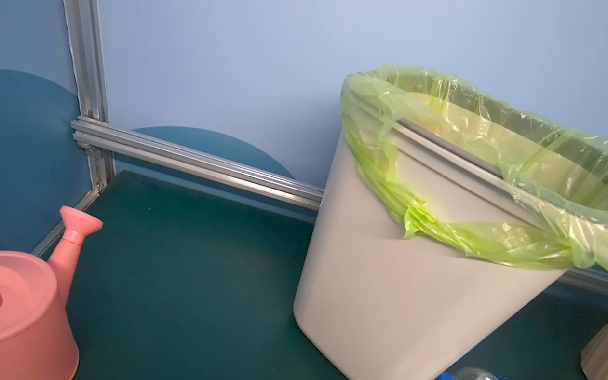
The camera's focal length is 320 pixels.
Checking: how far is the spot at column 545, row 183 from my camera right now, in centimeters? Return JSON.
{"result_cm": 39.6}
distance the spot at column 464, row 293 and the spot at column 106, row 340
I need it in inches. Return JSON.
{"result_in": 14.9}
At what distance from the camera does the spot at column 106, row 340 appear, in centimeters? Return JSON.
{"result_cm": 33.8}
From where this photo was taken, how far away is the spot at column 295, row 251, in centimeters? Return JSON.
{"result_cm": 56.2}
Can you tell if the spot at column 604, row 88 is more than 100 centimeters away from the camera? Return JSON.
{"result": false}
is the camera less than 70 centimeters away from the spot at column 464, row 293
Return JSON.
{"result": true}
